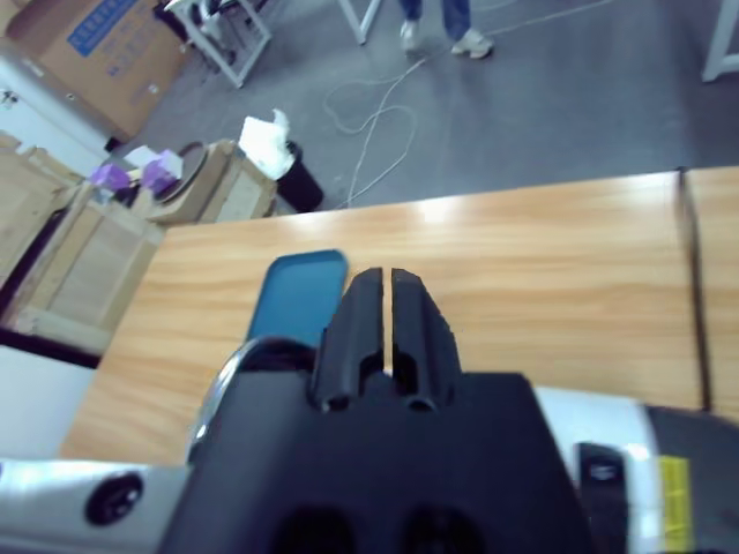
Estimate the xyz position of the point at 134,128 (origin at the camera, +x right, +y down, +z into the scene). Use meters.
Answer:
(-2.711, -1.832, 3.760)

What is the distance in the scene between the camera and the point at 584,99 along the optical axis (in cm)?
144.0

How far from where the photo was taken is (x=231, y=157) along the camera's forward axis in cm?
127.1

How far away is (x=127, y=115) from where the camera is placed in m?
3.682

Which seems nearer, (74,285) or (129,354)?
(129,354)

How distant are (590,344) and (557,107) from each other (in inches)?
59.34

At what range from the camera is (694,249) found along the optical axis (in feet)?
1.187

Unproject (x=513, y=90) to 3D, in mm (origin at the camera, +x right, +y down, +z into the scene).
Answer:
(641, -972, 1633)

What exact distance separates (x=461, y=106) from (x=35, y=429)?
6.447 ft

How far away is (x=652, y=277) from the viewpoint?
36.8 centimetres

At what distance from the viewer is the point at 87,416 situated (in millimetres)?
670

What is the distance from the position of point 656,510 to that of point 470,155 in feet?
5.337

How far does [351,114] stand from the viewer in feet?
6.884

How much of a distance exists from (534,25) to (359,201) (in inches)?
51.67

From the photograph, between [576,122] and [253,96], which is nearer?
[576,122]

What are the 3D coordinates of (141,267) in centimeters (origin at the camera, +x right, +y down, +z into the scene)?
(-70.9, -7.9, 102.0)

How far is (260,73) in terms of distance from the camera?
2.953m

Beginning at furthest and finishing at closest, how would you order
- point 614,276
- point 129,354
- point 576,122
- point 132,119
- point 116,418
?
point 132,119 > point 576,122 > point 129,354 > point 116,418 > point 614,276

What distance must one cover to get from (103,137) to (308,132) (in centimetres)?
317.4

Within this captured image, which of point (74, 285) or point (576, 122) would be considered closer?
point (74, 285)

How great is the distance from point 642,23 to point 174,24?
4569 millimetres

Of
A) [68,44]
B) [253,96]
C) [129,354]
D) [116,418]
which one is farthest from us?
[68,44]

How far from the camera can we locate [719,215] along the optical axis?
36.5 centimetres
